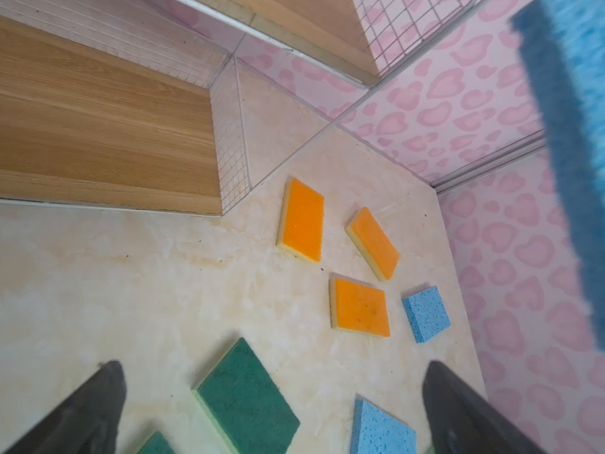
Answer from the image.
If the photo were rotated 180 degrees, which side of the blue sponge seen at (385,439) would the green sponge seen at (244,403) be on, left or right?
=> Right
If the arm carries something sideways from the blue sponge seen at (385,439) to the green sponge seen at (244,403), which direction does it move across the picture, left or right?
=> Left
